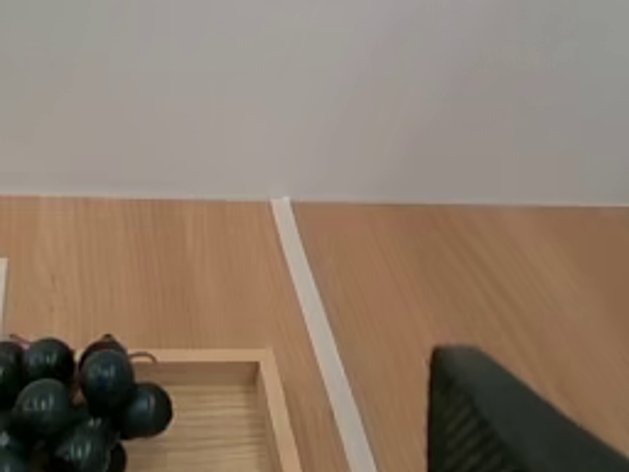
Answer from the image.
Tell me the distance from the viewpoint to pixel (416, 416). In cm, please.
46.1 centimetres.
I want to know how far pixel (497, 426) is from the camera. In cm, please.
9.4 centimetres.
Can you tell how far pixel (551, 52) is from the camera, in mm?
563 millimetres.
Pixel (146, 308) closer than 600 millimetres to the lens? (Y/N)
Y.
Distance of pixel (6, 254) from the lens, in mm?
504 millimetres.
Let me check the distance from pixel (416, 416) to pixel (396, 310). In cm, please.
7.6 centimetres.
